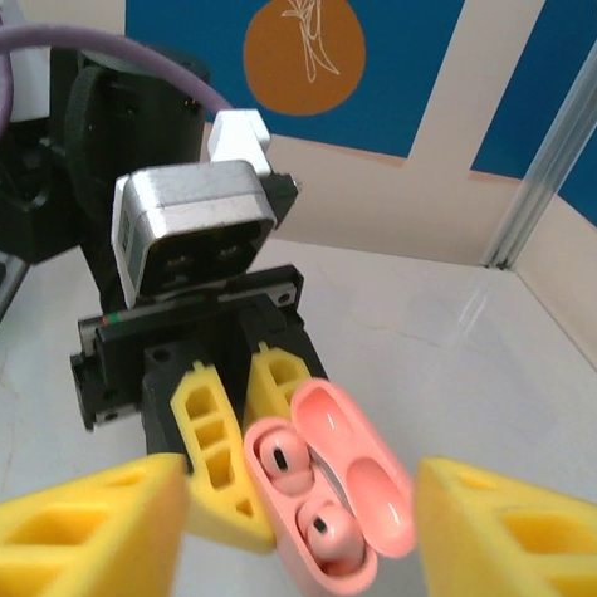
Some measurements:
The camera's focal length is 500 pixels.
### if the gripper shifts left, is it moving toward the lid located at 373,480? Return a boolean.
False

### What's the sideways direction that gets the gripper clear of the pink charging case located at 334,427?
Left.

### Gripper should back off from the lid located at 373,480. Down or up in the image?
Up.

